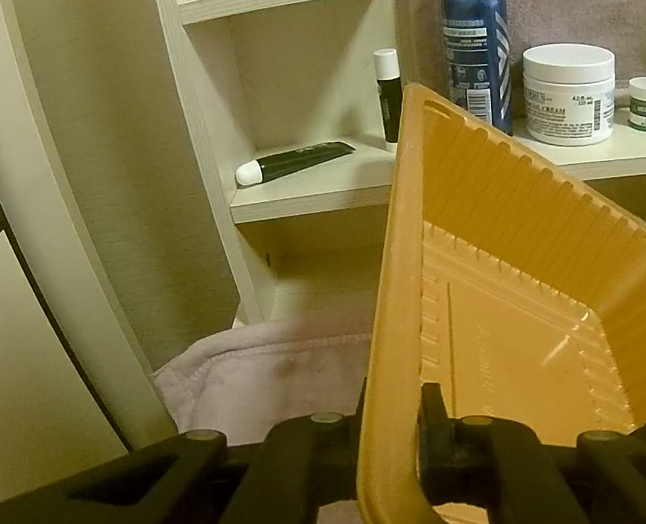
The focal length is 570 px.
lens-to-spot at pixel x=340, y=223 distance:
17.9 inches
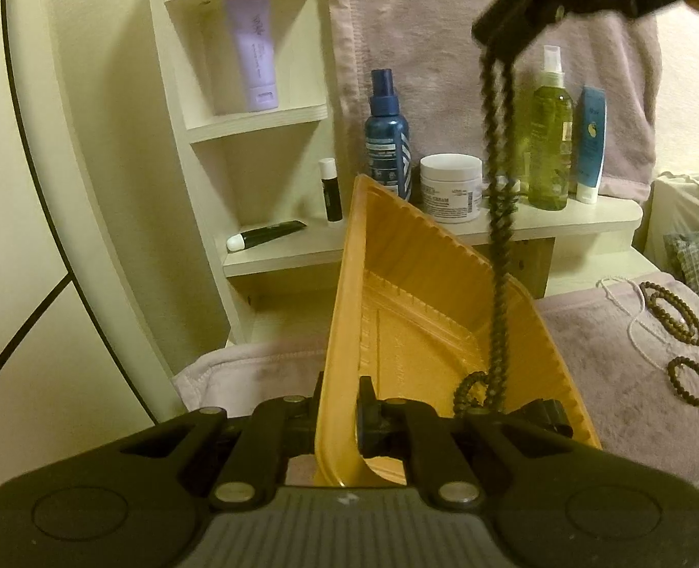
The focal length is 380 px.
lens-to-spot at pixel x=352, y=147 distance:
14.7 inches
